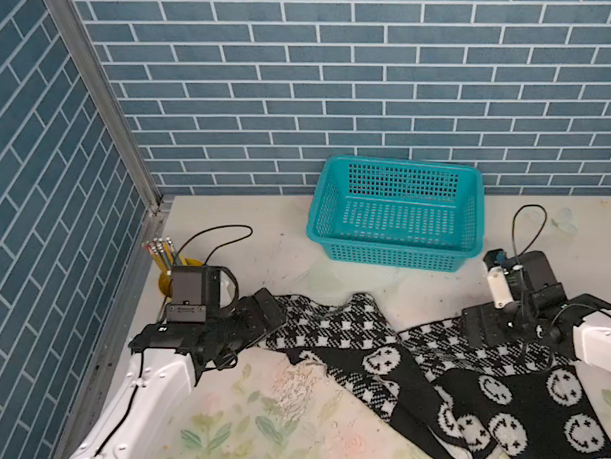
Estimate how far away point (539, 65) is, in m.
1.007
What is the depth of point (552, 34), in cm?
95.8
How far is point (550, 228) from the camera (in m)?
1.189
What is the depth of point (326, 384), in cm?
93.9
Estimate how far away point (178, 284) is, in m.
0.659
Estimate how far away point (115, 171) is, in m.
1.113
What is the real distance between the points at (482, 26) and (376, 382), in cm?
66.8
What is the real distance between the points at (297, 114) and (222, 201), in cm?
30.2
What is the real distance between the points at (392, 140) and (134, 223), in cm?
62.4
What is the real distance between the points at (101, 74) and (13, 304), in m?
0.471
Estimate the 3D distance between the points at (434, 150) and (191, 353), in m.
0.740
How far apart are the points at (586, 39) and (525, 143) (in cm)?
25.0
